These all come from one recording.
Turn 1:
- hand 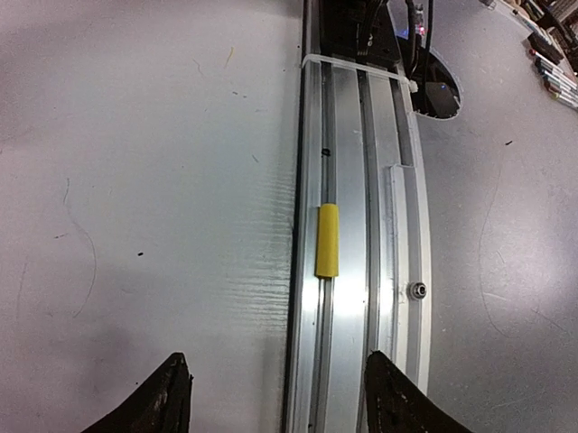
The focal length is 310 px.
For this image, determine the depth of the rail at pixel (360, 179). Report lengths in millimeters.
Somewhere near 193 millimeters.

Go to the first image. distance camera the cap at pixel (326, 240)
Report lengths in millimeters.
The depth is 170 millimeters.

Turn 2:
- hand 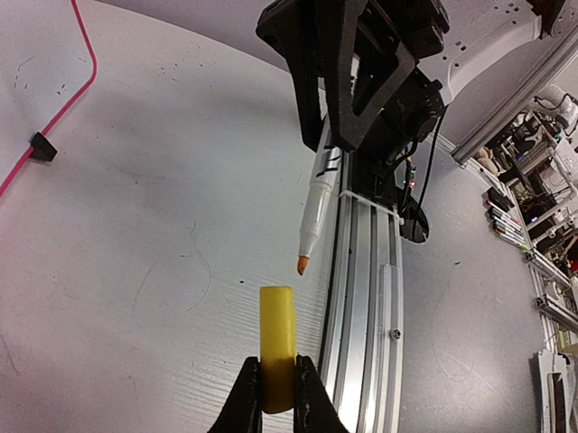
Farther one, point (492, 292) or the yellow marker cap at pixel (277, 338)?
Point (492, 292) is more distant.

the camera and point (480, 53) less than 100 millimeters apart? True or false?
false

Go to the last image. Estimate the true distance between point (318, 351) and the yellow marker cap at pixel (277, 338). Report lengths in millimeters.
199 millimeters

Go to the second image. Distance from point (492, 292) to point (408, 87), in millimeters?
Close to 348 millimeters.

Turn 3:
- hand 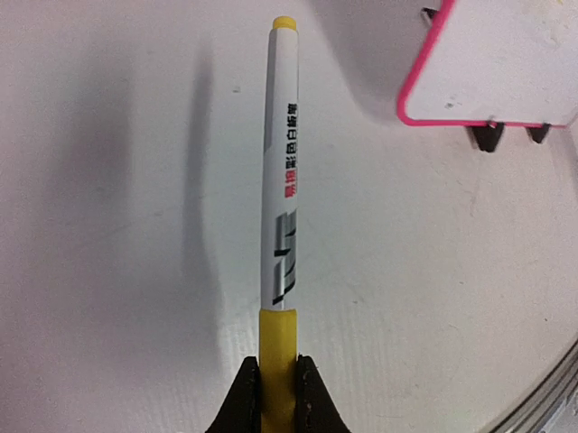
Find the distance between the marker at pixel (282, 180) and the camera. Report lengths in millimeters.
It's roughly 88 millimeters from the lens.

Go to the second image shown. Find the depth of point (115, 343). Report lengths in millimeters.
Close to 197 millimeters.

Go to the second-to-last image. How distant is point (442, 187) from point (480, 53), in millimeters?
Around 268 millimeters.

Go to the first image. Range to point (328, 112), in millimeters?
Approximately 206 millimeters.

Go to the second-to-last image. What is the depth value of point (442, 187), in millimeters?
I'd estimate 509 millimeters.

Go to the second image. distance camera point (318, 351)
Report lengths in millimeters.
Around 263 millimeters.

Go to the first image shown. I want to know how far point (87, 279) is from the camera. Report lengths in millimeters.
Approximately 152 millimeters.

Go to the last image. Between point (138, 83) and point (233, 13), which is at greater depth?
Point (233, 13) is the more distant one.

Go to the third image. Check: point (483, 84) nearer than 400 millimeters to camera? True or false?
true

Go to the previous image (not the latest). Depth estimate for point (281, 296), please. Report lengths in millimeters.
About 95 millimeters from the camera.

